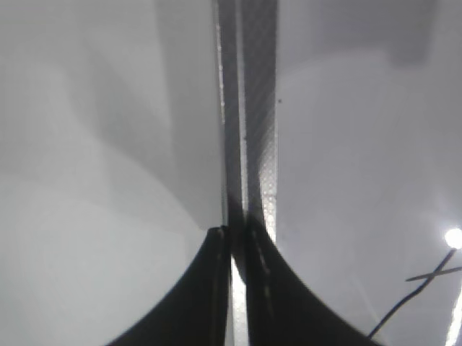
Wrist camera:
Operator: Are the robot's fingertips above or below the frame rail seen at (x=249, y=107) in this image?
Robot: below
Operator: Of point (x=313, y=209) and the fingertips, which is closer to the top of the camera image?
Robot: point (x=313, y=209)
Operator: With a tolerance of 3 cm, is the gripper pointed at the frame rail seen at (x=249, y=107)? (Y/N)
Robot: N
